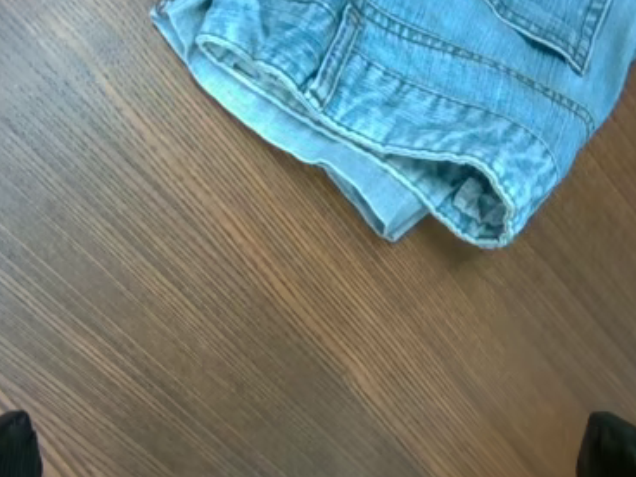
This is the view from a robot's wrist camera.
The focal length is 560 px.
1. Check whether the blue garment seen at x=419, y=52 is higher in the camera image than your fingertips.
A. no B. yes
B
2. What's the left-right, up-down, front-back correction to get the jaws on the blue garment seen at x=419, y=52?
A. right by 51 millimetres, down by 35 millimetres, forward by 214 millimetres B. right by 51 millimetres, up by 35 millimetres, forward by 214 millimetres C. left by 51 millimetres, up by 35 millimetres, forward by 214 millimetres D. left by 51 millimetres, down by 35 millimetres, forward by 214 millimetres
B
